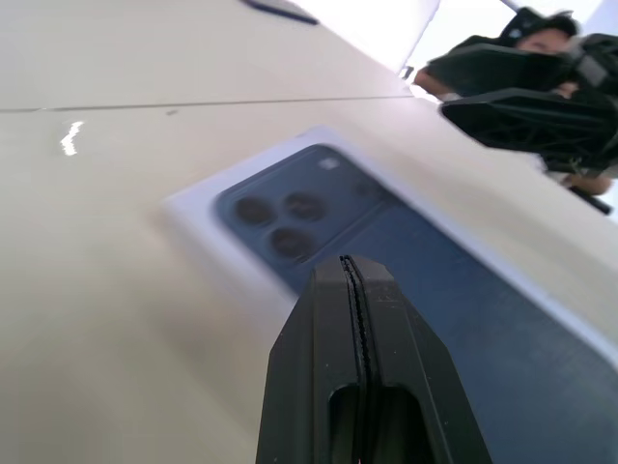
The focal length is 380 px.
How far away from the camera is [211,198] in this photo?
15.7cm

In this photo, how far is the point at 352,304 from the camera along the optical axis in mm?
72

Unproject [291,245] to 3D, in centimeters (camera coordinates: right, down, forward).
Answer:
(-0.8, 0.4, 15.0)

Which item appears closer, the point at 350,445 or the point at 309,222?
the point at 350,445

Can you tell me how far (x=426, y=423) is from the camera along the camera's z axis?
0.05 meters

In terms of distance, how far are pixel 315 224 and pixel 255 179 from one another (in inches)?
1.45

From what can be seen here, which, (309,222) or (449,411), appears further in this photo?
(309,222)

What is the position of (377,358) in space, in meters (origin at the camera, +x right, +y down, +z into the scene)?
(0.011, 0.020, 0.062)

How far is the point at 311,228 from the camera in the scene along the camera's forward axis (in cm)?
16.0

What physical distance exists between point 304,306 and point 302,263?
0.233 ft

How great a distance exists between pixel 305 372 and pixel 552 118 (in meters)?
0.17

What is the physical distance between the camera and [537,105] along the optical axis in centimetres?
16.2

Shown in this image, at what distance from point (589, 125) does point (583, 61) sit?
0.03 m

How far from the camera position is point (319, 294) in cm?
7.4

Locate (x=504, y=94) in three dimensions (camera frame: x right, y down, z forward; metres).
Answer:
(0.083, -0.061, 0.164)

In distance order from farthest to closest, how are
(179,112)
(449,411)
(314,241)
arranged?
(179,112)
(314,241)
(449,411)

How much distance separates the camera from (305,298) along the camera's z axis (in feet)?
0.26

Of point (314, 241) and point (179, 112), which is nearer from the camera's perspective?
point (314, 241)

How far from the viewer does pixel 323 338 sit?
0.211ft

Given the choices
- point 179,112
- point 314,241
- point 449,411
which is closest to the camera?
point 449,411

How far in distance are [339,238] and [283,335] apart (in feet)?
0.30

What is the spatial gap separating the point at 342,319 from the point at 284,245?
3.28 inches

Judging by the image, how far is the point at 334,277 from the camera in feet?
0.27
